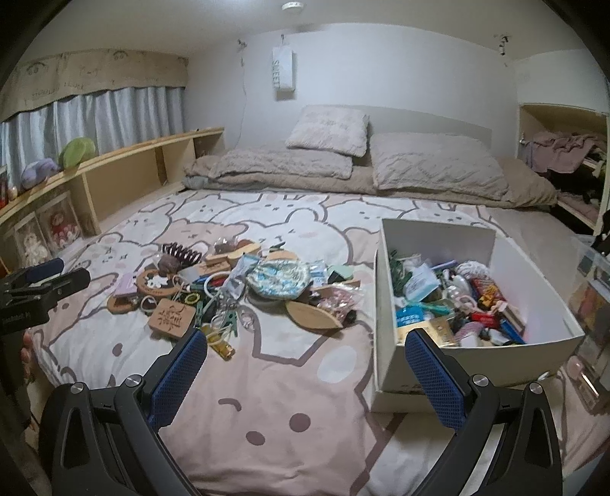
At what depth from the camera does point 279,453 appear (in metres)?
0.185

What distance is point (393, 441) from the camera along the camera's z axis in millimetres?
185

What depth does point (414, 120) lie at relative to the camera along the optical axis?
1.079m

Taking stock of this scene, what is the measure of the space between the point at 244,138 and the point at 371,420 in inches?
62.49

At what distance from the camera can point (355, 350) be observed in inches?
12.11

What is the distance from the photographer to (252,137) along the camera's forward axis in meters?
1.343

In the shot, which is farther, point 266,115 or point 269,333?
point 266,115

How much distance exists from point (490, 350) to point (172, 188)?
1411 millimetres

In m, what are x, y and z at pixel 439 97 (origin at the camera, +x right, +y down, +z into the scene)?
(0.768, -0.964, 0.961)

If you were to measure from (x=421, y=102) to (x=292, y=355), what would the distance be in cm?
143.6

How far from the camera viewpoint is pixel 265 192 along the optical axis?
0.998 meters

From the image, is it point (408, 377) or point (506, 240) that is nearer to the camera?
point (408, 377)

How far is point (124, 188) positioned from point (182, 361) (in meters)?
1.303

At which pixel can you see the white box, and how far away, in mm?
(495, 355), 149 mm

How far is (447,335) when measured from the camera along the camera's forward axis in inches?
7.94

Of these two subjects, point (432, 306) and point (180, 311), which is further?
point (180, 311)

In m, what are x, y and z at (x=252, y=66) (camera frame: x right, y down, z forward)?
(-0.342, -1.230, 1.068)

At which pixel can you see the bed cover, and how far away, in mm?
[275,400], 244 mm

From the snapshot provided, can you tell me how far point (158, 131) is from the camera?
1083 millimetres
